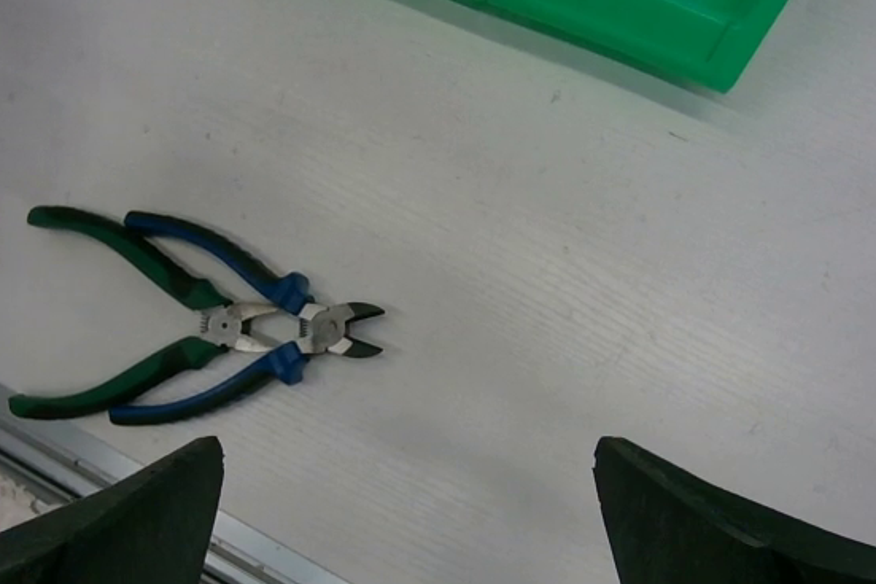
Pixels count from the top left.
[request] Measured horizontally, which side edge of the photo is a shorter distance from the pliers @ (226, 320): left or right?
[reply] Left
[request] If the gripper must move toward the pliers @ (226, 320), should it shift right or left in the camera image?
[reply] Left
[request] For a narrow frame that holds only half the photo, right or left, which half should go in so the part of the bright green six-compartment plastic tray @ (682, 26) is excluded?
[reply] Left
